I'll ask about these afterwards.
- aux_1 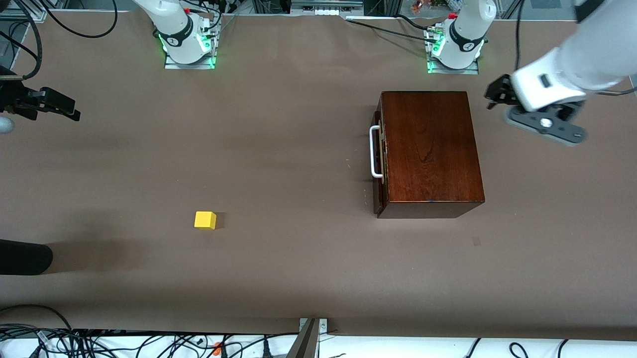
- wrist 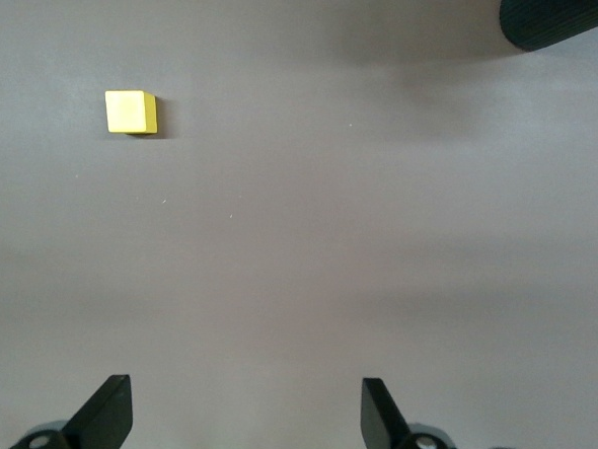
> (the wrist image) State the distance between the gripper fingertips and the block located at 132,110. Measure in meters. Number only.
0.428
